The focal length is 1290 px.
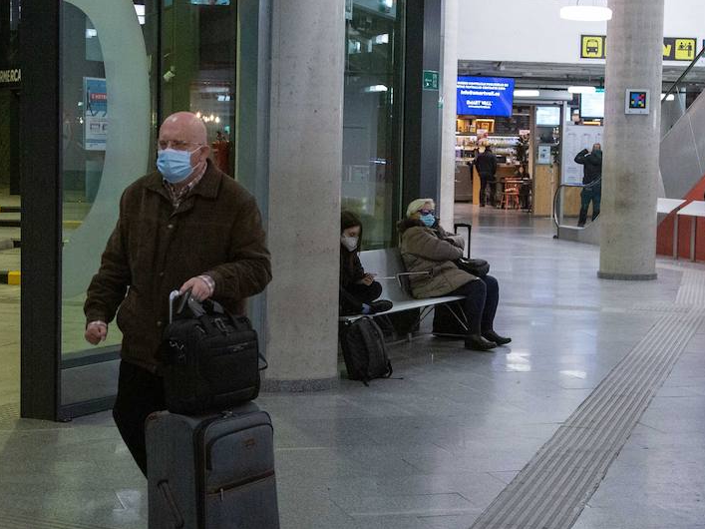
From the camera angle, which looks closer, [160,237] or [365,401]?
[160,237]

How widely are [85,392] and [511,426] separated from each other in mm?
2414

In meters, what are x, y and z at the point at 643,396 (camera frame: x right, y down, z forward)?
(1.86, 0.84, 8.18)

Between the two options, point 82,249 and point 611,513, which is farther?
point 82,249

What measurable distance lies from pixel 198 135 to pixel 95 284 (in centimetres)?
67

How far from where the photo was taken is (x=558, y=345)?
10299mm

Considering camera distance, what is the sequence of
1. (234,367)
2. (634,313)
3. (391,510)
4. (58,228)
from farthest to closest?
1. (634,313)
2. (58,228)
3. (391,510)
4. (234,367)

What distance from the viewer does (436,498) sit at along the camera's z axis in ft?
18.5

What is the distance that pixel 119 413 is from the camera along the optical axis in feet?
15.2

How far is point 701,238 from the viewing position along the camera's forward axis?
1944cm

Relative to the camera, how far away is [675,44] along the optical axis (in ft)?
86.2

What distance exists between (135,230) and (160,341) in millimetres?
418

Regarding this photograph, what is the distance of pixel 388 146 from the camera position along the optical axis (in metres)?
10.8

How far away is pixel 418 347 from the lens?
1021cm

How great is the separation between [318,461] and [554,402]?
7.12ft

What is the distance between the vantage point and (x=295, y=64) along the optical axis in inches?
315

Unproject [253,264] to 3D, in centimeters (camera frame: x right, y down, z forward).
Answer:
(-34, 0, 446)

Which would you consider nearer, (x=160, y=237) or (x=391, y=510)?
(x=160, y=237)

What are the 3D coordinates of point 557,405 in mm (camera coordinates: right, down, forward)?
(1255, 862, 7838)

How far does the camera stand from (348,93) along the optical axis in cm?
1045

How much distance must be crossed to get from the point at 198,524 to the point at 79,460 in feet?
7.49

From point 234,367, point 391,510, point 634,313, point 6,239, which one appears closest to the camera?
point 234,367

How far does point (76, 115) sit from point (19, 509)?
2.67 m
